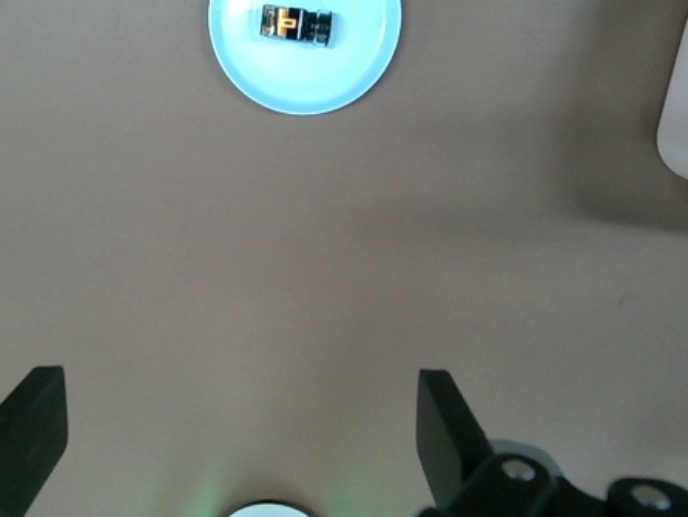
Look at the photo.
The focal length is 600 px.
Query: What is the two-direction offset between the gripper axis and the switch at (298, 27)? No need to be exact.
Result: Right: 27 mm and up: 166 mm
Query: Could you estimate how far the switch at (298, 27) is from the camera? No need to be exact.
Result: 558 mm
